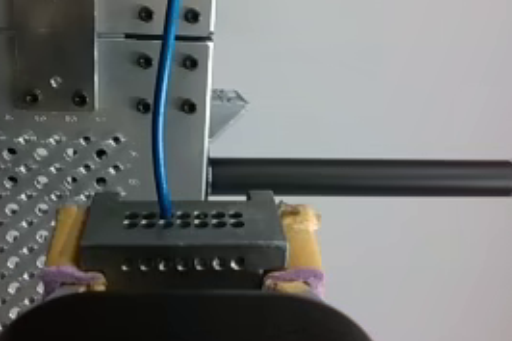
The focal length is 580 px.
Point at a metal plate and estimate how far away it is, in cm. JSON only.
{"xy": [51, 31], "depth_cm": 36.7}
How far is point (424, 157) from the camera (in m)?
0.468
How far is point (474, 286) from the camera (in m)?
0.494
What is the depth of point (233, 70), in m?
0.434
